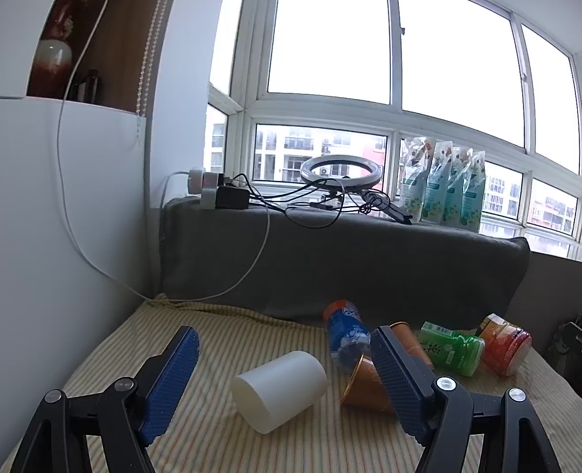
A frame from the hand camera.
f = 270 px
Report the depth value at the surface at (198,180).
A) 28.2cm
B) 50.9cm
B)
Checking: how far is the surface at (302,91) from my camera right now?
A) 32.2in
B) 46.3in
B)
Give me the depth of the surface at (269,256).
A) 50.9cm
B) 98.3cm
A)
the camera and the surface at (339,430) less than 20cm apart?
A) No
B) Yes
A)
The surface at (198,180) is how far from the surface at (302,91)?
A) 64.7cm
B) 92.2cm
B)
